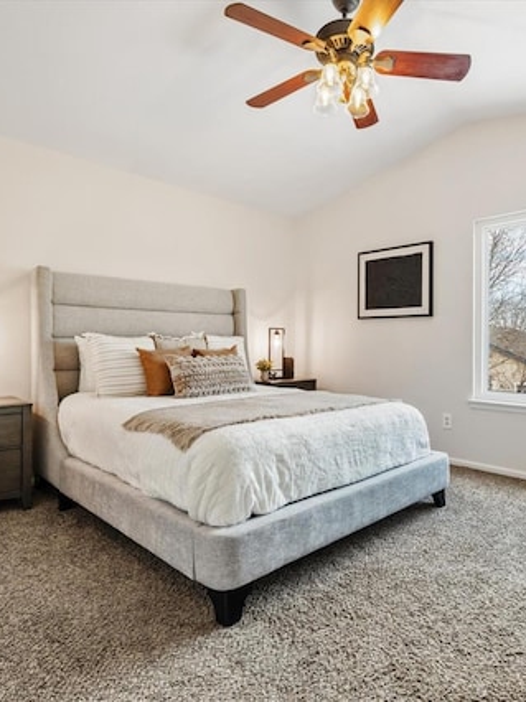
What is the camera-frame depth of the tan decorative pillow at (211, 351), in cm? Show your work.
Edges: (191, 352), (237, 350)
Actual size across the view ≈ 35.0 cm
Apparent size = √((237 - 191)² + (352 - 350)²) = 46 px
Focal length ≈ 460 px
Distance = focal length × actual size / apparent size = 460 × 35.0 / 46 = 350.0 cm
